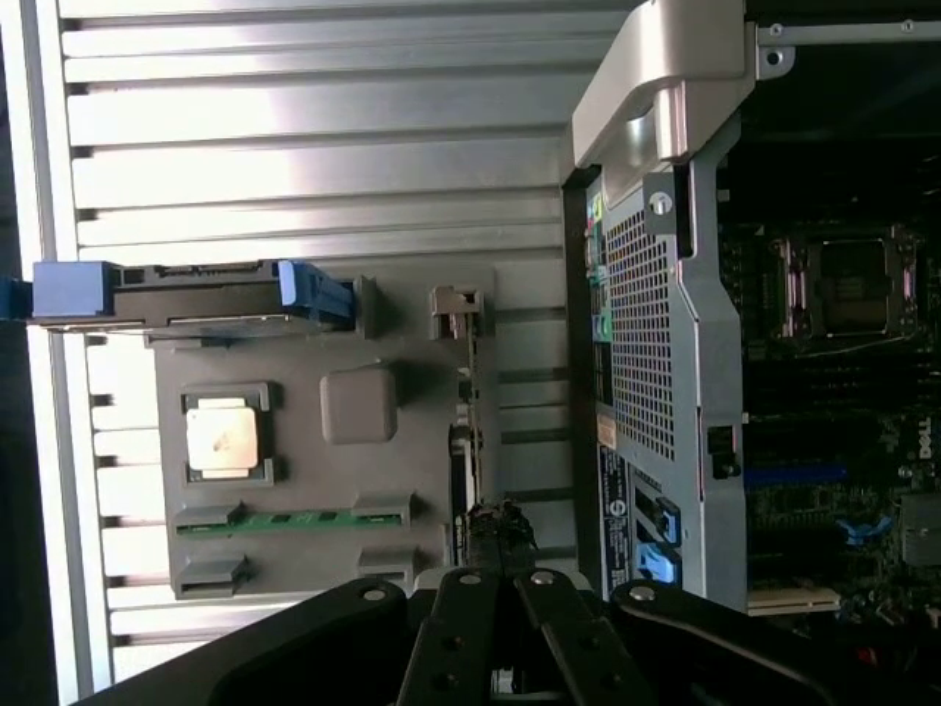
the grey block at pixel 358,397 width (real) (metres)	0.029
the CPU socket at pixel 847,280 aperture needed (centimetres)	8.6
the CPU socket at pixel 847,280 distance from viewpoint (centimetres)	36.3
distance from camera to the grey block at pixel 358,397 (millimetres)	233
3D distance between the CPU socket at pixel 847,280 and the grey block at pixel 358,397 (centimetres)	31.9
